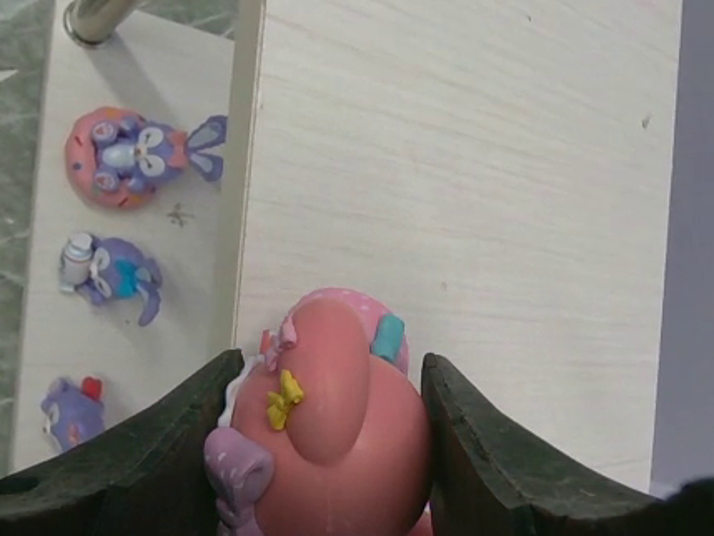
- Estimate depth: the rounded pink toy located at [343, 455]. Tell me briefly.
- The camera is 11.0cm from the rounded pink toy located at [343, 455].
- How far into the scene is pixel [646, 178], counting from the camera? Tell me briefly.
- Maybe 27.1cm.
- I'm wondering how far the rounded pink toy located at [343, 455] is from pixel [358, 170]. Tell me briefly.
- 9.5cm or so.
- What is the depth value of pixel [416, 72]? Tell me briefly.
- The camera is 19.7cm from pixel [416, 72].
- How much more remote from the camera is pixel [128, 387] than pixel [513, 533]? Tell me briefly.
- Pixel [128, 387] sits 36.4cm further back.
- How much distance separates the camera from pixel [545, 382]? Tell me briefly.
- It's about 23.3cm away.
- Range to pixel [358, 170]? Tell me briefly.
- Roughly 18.4cm from the viewpoint.
